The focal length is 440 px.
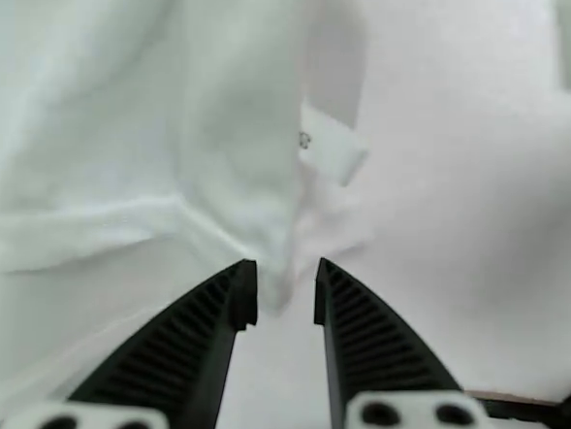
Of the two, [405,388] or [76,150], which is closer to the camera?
[405,388]

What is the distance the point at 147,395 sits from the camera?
8.1 centimetres

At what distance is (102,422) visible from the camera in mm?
71

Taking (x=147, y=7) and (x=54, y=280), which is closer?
(x=147, y=7)

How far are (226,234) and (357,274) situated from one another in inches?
2.35

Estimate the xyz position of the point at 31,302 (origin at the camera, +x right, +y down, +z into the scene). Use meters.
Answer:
(-0.113, 0.039, 0.194)

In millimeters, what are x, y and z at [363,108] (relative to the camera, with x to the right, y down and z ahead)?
(28, -39, 161)

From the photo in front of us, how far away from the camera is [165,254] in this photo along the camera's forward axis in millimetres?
183

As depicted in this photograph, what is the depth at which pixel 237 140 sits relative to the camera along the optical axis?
15.4 centimetres

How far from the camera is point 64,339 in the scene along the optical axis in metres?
0.202

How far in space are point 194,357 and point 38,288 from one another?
0.442 ft

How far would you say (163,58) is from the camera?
0.151m

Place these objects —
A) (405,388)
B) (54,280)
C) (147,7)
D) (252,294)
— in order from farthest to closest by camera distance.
(54,280) > (147,7) > (252,294) > (405,388)

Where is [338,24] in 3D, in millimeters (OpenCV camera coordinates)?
(18, -65, 151)

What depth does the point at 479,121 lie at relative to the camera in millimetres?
163

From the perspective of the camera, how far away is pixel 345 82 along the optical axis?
15.8 centimetres

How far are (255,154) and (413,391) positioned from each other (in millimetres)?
97

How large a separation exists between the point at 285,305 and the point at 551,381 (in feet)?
0.433

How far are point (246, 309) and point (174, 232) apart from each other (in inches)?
2.51

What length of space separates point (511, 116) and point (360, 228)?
6.9cm

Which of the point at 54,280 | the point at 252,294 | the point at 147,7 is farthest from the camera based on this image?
the point at 54,280

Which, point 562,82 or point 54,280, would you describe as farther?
point 54,280

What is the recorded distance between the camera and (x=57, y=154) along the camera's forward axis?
16.4 centimetres
